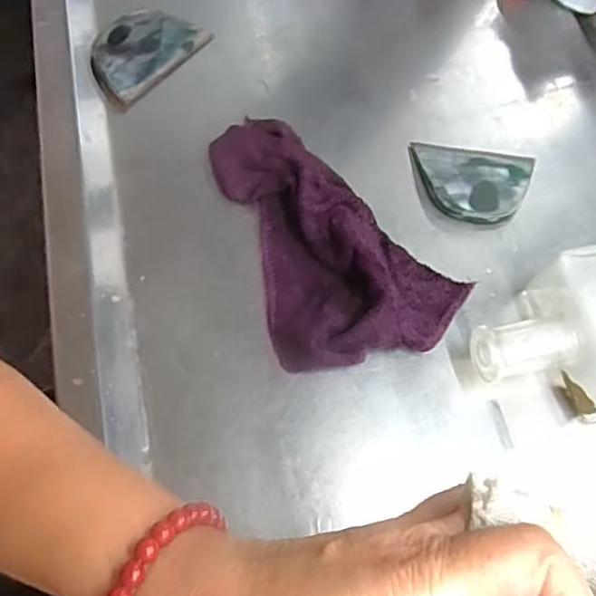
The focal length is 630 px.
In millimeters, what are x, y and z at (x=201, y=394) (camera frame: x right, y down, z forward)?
(-53, 53, 346)

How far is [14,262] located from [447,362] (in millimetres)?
836

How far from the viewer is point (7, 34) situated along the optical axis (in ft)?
4.237

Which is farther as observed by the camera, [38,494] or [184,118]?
[184,118]

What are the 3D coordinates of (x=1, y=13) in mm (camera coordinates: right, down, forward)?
(-586, -562, 1252)

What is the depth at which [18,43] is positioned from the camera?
4.284 ft

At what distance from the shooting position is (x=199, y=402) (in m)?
0.343

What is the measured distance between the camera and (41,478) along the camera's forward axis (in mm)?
220

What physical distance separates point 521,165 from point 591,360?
155 mm

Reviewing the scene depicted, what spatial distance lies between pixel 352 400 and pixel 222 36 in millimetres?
293

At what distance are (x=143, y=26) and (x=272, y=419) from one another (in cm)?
29.8

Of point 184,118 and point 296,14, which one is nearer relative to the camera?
point 184,118

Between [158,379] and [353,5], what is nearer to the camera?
[158,379]

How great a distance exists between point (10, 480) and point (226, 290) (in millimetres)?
181

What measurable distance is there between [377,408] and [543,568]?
17.8 cm

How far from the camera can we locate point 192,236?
39.4 centimetres

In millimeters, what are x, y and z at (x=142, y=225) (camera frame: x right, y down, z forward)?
(-96, -44, 392)

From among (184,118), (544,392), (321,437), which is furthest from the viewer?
(184,118)

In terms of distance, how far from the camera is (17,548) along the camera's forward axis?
0.212 m

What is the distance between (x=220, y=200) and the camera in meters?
0.409

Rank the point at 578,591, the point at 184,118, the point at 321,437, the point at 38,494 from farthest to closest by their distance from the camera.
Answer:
1. the point at 184,118
2. the point at 321,437
3. the point at 38,494
4. the point at 578,591

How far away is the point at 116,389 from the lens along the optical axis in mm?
339

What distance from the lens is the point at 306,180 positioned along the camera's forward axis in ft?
1.282
